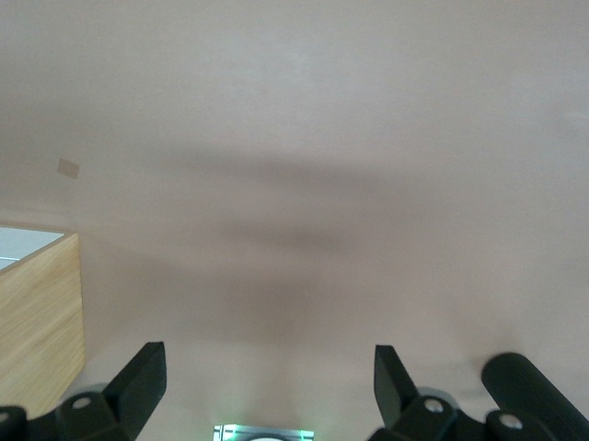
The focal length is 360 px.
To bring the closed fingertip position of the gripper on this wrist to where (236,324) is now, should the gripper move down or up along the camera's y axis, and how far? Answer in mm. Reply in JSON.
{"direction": "down", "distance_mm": 120}

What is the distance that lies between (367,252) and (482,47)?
1.123 ft

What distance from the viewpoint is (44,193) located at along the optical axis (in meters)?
0.540

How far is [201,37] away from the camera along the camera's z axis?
0.483m

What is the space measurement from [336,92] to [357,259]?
0.265 meters

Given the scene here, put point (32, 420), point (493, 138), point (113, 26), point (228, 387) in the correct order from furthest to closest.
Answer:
point (228, 387), point (493, 138), point (113, 26), point (32, 420)

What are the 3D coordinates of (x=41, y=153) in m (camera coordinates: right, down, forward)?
(-0.378, -0.101, 0.522)

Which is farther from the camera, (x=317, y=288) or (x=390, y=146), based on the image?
(x=317, y=288)

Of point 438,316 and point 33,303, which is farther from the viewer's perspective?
point 438,316

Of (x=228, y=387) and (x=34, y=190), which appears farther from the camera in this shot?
(x=228, y=387)

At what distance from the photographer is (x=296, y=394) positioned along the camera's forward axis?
2.206 feet

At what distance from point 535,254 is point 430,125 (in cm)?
29.5

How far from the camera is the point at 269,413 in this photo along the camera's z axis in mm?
685

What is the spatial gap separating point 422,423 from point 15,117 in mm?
634

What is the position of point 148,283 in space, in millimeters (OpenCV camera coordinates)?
(-247, 103, 592)

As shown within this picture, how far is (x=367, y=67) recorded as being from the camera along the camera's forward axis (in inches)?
19.73

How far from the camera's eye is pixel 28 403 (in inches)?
19.44

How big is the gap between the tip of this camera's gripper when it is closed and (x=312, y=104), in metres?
0.421

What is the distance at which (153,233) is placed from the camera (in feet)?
1.858

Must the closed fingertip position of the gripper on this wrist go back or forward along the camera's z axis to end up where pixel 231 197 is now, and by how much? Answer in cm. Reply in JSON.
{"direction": "forward", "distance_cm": 38.8}

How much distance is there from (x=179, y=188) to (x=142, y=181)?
0.057 metres

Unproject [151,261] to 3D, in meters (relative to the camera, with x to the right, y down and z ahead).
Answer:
(-0.238, 0.065, 0.581)

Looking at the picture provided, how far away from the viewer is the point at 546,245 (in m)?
0.594

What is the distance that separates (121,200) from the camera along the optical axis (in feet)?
1.799

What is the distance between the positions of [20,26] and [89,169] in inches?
7.89

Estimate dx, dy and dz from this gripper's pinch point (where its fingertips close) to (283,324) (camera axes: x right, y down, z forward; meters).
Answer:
(-0.012, 0.121, 0.461)

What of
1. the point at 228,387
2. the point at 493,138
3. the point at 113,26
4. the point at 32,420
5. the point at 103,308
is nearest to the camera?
the point at 32,420
